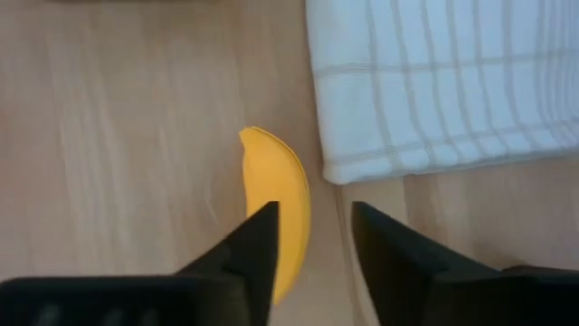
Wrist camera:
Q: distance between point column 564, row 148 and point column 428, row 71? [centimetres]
11.9 centimeters
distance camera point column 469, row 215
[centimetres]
19.5 centimeters
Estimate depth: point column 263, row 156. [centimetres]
14.4 centimeters
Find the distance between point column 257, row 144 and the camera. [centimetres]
14.5 centimeters
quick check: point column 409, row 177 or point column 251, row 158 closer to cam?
Point column 251, row 158
